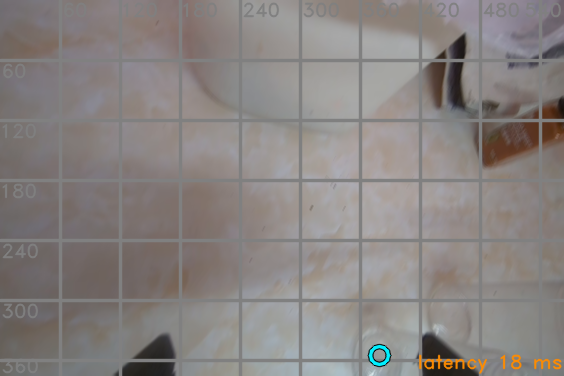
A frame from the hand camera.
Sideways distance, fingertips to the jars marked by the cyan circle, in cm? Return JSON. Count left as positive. {"left_cm": -7.3}
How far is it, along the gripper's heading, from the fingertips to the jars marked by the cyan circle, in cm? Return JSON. {"answer_cm": 8.0}
